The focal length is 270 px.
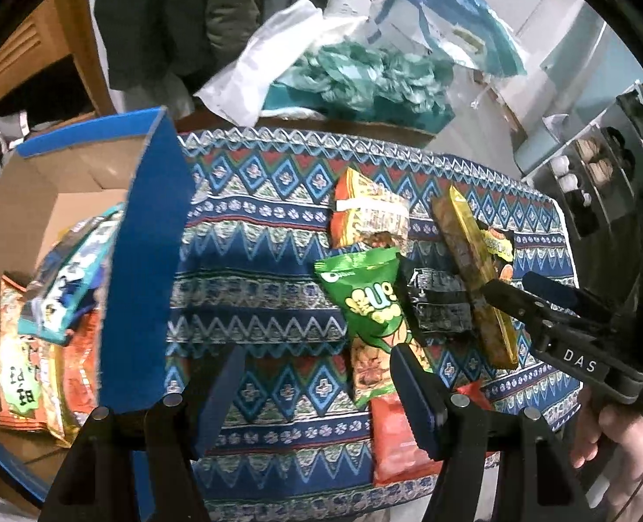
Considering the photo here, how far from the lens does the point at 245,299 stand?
0.218m

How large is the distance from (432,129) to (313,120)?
0.783 ft

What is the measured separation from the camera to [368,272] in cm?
21.7

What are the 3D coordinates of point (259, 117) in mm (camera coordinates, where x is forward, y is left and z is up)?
(363, 93, 222)

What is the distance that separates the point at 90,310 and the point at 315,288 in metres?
0.193

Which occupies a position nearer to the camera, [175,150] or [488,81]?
[175,150]

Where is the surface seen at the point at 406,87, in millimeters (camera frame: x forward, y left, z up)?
(324, -126, 259)

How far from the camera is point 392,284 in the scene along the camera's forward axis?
0.702ft

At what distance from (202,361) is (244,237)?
112mm

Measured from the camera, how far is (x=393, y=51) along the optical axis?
1.125 feet

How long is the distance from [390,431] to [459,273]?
0.623 feet

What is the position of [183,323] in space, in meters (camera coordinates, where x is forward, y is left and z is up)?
(0.201, 0.117, -0.052)

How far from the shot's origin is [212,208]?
23.2 cm

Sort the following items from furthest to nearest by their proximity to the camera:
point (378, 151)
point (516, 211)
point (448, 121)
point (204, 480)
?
point (448, 121) > point (516, 211) > point (378, 151) > point (204, 480)

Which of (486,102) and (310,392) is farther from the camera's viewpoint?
(486,102)

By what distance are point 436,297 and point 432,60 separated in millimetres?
352

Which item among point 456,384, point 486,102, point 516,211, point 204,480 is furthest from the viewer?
point 486,102

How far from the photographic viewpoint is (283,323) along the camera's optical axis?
0.226 meters

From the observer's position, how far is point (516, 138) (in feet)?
3.715

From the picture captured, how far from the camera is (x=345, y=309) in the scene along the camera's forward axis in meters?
0.222

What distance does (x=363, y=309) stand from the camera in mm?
205

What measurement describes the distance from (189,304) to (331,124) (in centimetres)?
35.3

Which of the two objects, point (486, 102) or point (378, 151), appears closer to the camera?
point (378, 151)
